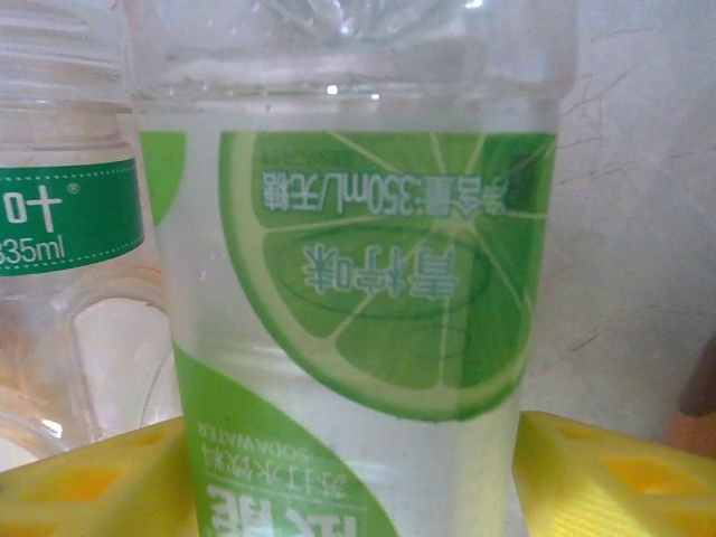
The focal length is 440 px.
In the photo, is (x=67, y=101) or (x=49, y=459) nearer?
(x=49, y=459)

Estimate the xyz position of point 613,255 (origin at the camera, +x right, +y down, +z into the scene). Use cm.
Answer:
(5.7, -0.3, 9.6)

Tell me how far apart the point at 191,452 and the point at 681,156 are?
0.107 meters

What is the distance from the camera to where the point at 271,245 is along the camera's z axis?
0.177ft

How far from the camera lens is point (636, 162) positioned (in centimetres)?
9.0

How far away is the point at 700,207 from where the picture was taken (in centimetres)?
8.9

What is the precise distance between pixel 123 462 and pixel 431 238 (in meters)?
0.060

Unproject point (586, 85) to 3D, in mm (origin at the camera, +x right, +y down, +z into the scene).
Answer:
(47, -37, 88)

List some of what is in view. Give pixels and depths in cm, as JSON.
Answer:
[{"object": "lime-label bottle", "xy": [358, 280], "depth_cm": 5.3}]

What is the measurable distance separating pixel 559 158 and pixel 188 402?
86 mm

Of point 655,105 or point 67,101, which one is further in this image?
point 67,101

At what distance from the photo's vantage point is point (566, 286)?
101 millimetres

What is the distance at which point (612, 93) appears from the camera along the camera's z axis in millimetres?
87

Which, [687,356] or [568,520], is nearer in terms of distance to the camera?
[568,520]

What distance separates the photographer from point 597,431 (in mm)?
78

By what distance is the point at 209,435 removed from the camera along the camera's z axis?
0.212 ft

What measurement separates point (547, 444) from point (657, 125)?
0.066m

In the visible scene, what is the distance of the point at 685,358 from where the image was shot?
3.90 inches
